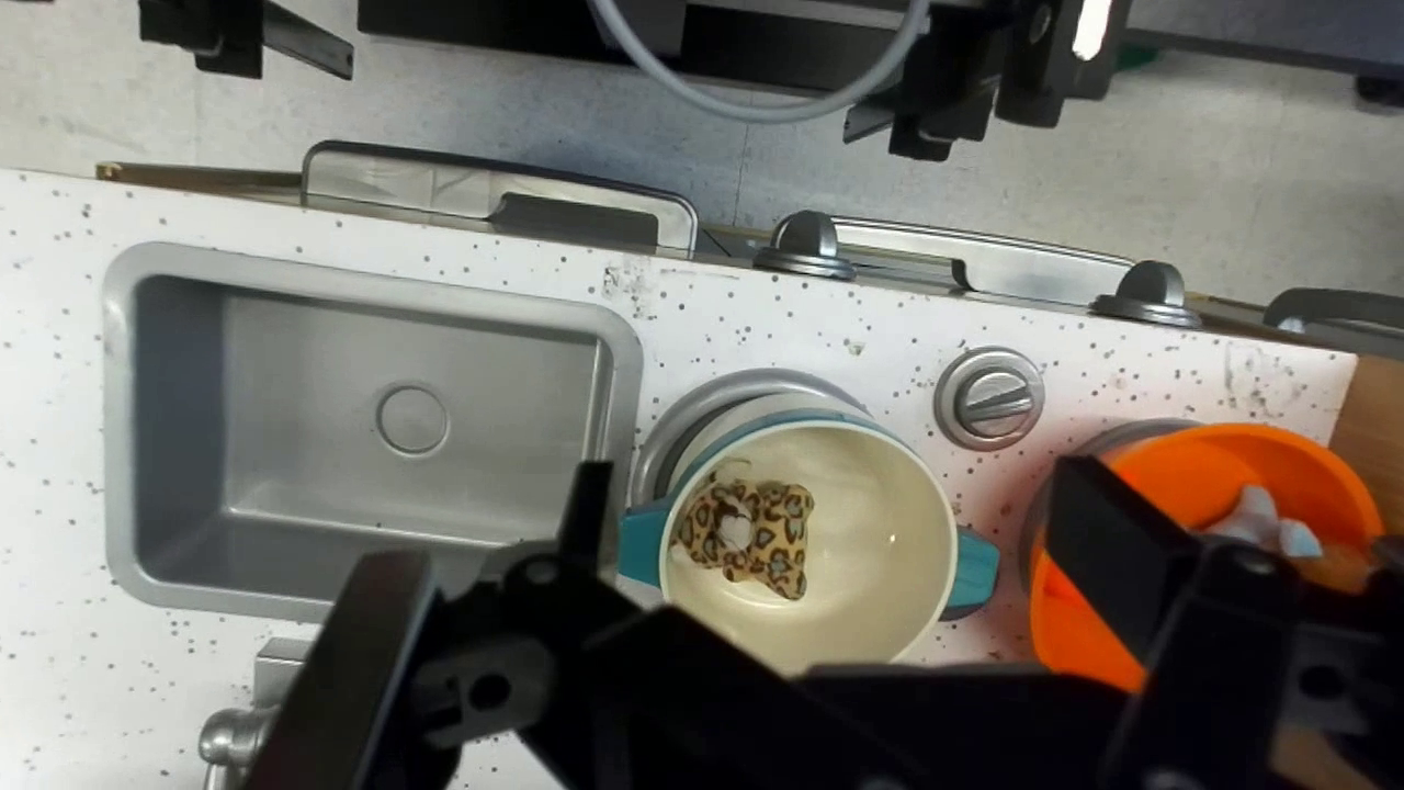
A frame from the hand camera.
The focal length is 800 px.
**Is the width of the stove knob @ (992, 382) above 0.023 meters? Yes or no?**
Yes

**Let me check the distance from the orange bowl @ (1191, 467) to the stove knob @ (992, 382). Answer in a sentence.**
I'd say 0.095 meters.

